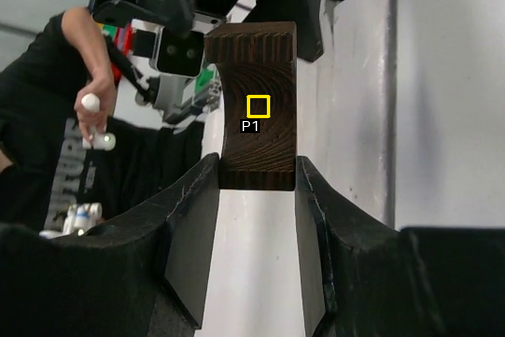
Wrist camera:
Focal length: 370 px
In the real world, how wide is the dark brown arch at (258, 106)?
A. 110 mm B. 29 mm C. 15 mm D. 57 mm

B

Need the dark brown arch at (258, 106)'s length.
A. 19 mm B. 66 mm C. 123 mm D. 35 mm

B

